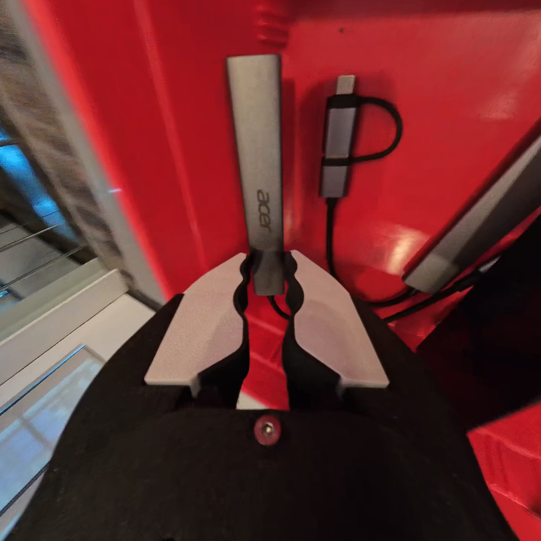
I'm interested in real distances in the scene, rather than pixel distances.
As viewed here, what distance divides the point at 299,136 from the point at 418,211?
82 millimetres

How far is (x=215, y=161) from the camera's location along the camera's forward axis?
10.4cm

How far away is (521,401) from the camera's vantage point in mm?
75

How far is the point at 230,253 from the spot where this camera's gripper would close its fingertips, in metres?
0.024

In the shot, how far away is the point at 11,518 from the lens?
1.699 metres

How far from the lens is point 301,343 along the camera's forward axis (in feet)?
0.240

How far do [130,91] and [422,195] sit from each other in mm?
137

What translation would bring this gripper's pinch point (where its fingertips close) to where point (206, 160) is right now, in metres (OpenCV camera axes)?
(-0.027, -0.039, -0.045)

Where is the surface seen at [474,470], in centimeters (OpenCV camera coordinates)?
(4.2, 4.2, 4.7)

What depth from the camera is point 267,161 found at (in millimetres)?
106

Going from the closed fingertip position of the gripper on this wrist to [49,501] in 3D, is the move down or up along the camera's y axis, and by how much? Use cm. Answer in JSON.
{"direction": "down", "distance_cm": 5.1}

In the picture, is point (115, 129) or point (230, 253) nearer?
point (115, 129)

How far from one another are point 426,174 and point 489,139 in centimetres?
2.5

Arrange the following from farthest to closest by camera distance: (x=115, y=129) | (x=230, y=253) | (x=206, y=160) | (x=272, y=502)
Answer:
(x=230, y=253) > (x=206, y=160) > (x=115, y=129) > (x=272, y=502)

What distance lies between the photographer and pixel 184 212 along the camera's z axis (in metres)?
0.104

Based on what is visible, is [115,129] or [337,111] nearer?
[115,129]

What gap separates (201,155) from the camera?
96 mm

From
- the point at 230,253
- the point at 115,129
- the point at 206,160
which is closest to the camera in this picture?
the point at 115,129

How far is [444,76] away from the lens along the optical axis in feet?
0.311

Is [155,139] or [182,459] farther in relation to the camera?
[155,139]

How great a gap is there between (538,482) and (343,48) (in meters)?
0.243

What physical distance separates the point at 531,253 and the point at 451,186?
0.045 meters

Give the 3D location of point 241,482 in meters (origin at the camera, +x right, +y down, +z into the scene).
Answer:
(-0.005, 0.039, 0.042)

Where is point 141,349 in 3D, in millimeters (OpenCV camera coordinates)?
(-40, 25, 70)

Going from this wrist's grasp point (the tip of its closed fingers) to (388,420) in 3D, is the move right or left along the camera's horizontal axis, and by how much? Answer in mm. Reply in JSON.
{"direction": "right", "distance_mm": 29}

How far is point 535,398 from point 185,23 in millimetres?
160

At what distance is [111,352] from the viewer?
8.194 feet
